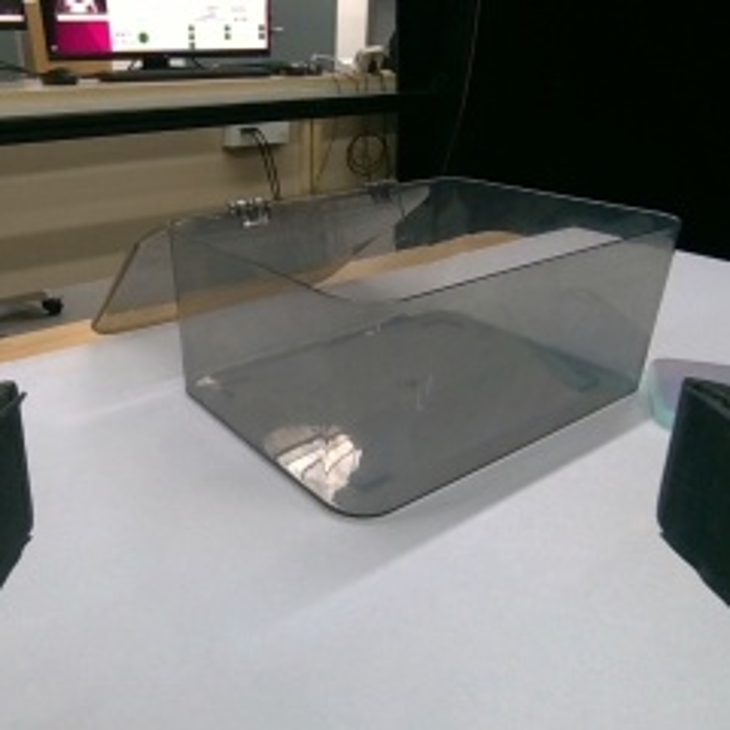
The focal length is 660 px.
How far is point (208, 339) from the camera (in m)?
0.334
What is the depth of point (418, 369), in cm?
25.6
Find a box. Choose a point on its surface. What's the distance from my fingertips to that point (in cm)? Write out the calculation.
Where the fingertips would meet: at (329, 409), depth ≈ 11.4 cm
Box: at (418, 333), depth ≈ 24.8 cm
Ahead = object depth − fingertip depth = 24.8 − 11.4 = 13.4 cm
Right of the fingertips ≈ 4.5 cm
Down from the fingertips ≈ -2.0 cm
Straight-line distance = √(ahead² + right² + down²) = √(13.4² + 4.5² + (-2.0)²) = 14.3 cm
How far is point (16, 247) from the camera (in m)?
1.423
